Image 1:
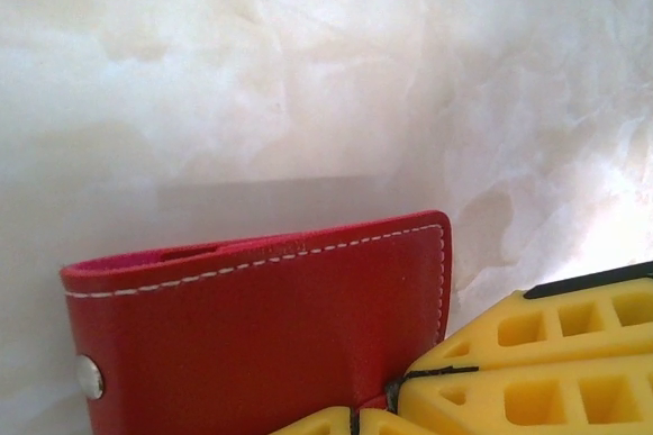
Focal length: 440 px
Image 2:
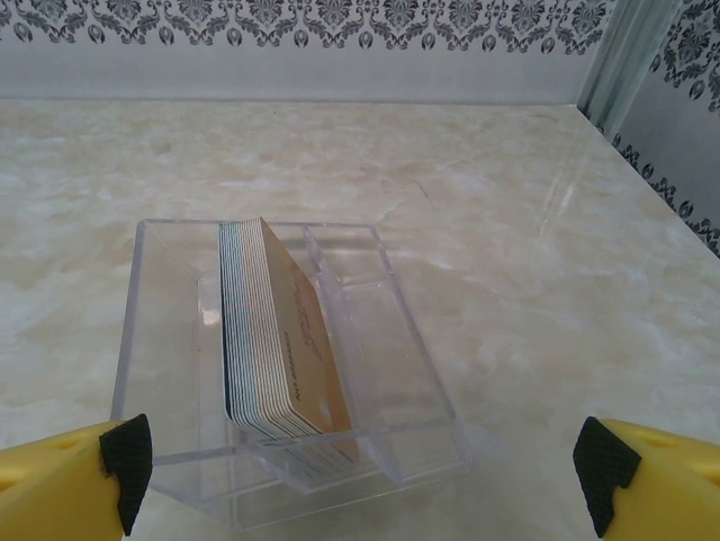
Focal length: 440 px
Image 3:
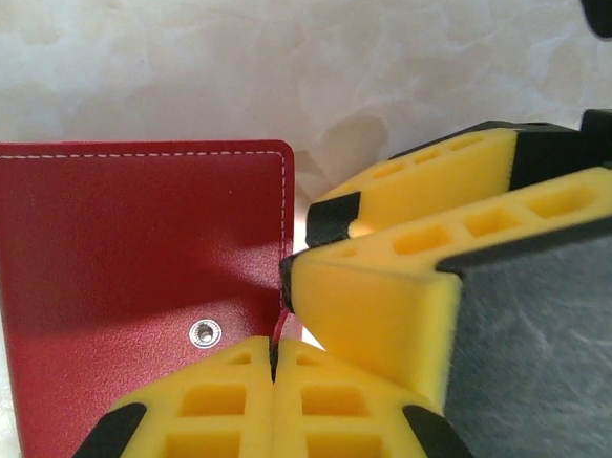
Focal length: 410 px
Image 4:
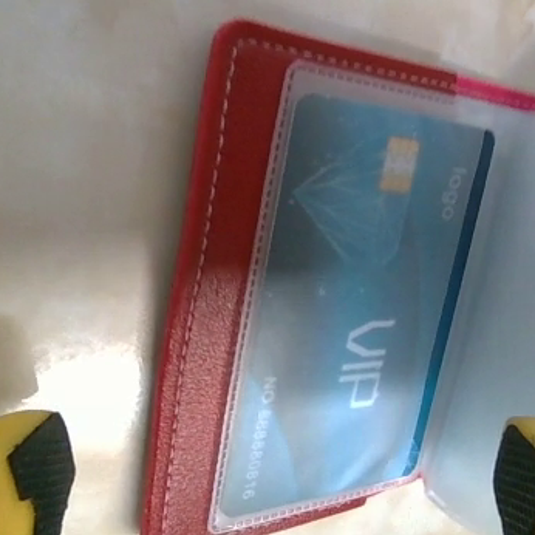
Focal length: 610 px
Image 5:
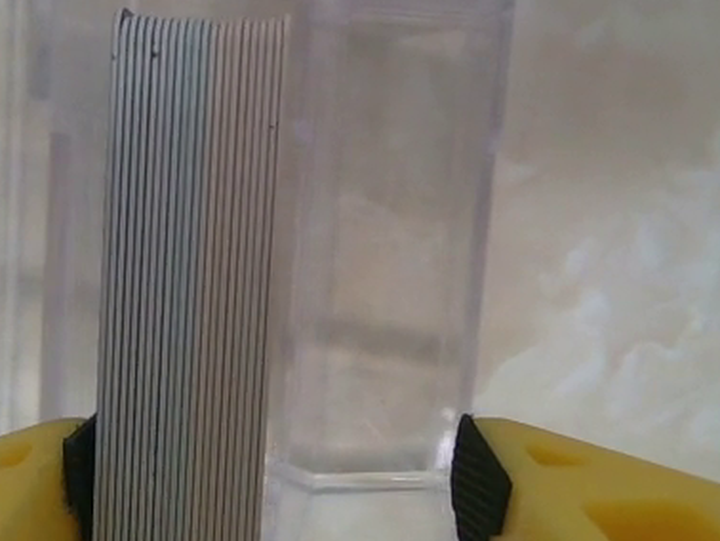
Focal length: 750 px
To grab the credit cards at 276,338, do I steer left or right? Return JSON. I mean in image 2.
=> {"value": "left"}
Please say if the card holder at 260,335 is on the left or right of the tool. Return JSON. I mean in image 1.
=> {"value": "left"}
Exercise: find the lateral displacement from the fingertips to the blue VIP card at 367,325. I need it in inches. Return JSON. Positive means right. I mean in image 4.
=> {"right_in": 0.7}
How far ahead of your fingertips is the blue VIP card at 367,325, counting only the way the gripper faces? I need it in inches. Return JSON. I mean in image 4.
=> {"value_in": 1.5}
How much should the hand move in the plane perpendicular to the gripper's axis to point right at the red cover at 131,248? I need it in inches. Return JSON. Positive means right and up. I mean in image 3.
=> {"right_in": -1.5, "up_in": 0.6}
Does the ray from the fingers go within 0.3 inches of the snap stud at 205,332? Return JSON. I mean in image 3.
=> {"value": false}
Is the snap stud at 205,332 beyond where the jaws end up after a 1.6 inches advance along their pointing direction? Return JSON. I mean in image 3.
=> {"value": false}
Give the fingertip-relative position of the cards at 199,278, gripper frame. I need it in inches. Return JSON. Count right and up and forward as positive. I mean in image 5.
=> {"right_in": -0.4, "up_in": 1.0, "forward_in": 0.0}
